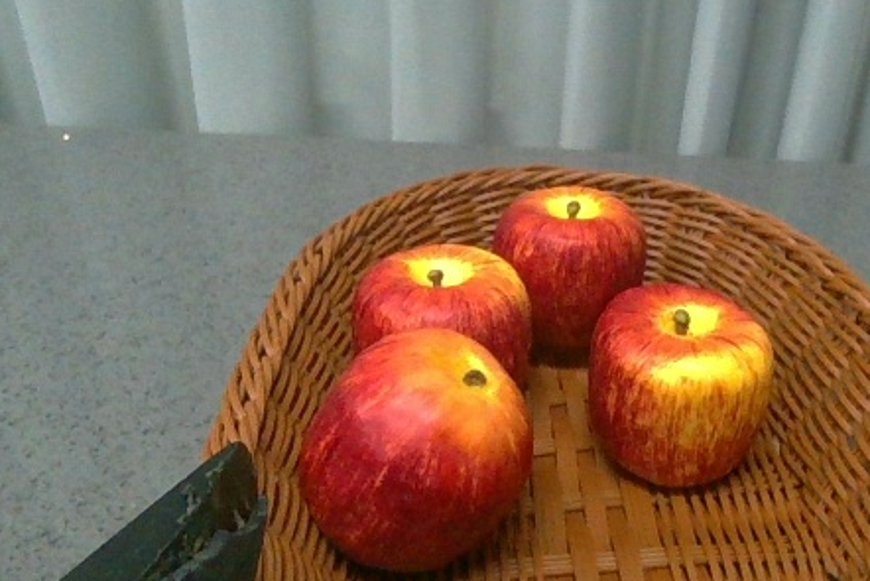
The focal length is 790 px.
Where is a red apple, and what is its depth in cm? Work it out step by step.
Location: (459, 288)
Edge pixels: (357, 287), (529, 322)
Size in pixels = √((529 − 357)² + (322 − 287)²) = 176 px
Physical size ≈ 6.8 cm
Distance from the camera = focal length × physical size ÷ size in pixels = 790 × 6.8 ÷ 176 = 30.5 cm
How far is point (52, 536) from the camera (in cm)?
28.4
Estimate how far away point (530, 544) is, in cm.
27.2
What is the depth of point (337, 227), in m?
0.36
